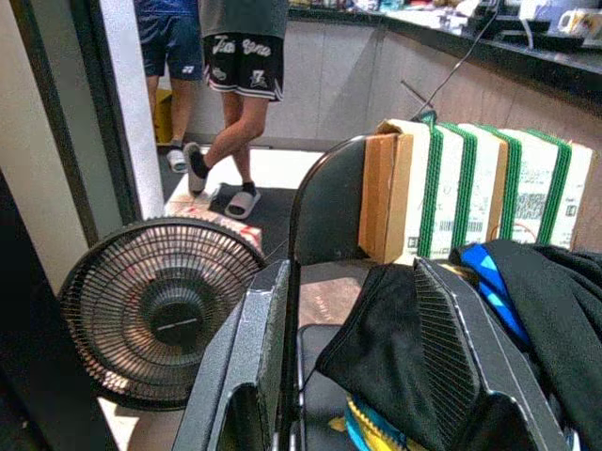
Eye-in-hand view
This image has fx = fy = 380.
the surface at 516,156 or the round black floor fan at 155,310 farther away - The round black floor fan at 155,310.
more distant of the surface at 479,314 / the surface at 95,157 - The surface at 95,157.
black metal chair in frame - Yes.
